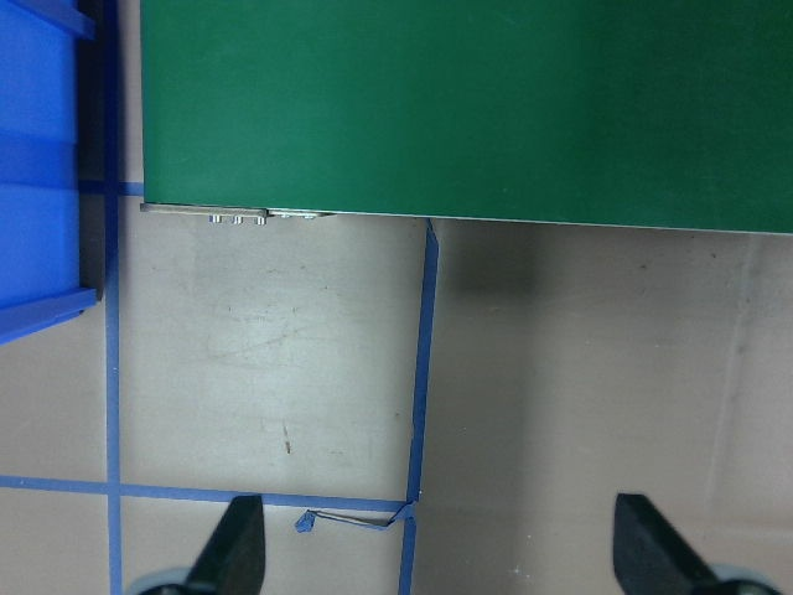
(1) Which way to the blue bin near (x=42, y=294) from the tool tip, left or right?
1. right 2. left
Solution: 2. left
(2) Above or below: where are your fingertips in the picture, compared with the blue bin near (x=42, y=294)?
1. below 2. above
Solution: 1. below
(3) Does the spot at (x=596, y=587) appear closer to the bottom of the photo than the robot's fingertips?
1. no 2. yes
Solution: 2. yes
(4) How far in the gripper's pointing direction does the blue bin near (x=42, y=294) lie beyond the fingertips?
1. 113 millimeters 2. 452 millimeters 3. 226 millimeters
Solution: 3. 226 millimeters
